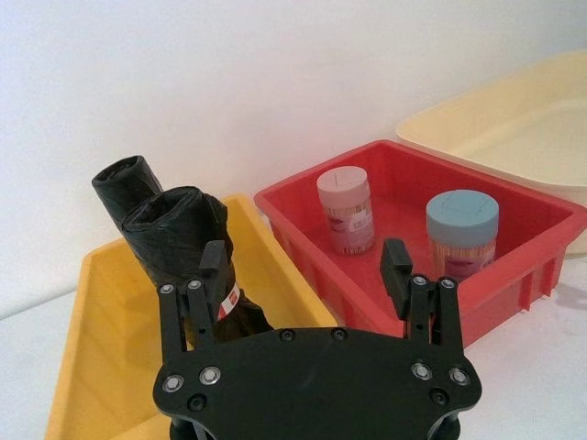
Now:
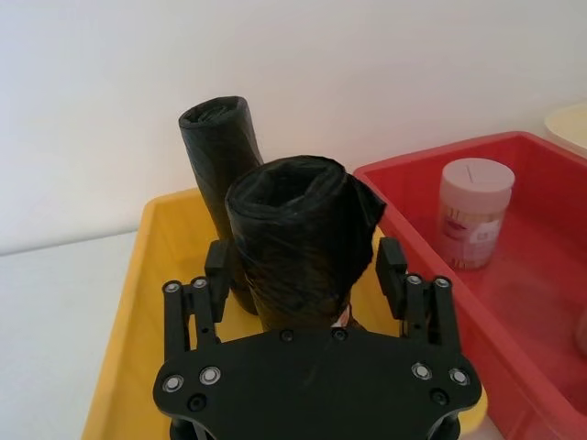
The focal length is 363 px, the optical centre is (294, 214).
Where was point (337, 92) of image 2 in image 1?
[232, 135]
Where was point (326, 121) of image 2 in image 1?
[230, 160]
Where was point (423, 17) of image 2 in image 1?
[286, 68]
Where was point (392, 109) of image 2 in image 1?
[282, 140]
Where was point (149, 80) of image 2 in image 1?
[69, 154]
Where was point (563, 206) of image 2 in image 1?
[419, 190]
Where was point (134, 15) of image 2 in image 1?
[46, 104]
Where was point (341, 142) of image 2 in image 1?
[247, 174]
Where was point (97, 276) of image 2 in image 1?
[48, 333]
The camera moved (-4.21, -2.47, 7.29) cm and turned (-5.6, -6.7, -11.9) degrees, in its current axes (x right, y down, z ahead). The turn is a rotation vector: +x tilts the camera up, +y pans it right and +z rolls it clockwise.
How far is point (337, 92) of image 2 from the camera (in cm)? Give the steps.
Match in image 1: (232, 135)
Lens distortion: small
Without the rotation = (232, 135) rotated by (5.6, 6.7, 11.9) degrees = (295, 91)
Shift in x = 295 - 337 = -42 px
Pixels from centre = 295 - 294 = 1 px
Depth = (focal length * move right - pixels from centre * move ahead) / shift = (363 * (-4.21) - 1 * 7.29) / (-42) = (-1528.23 - 7.29) / (-42) = -1535.52 / (-42) = 36.6 cm
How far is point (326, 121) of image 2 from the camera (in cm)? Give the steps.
Match in image 1: (230, 160)
Lens distortion: small
Without the rotation = (230, 160) rotated by (5.6, 6.7, 11.9) degrees = (288, 116)
Shift in x = 288 - 326 = -38 px
Pixels from centre = 288 - 294 = -6 px
Depth = (focal length * move right - pixels from centre * move ahead) / shift = (363 * (-4.21) - (-6) * 7.29) / (-38) = (-1528.23 - (-43.74)) / (-38) = -1484.49 / (-38) = 39.1 cm
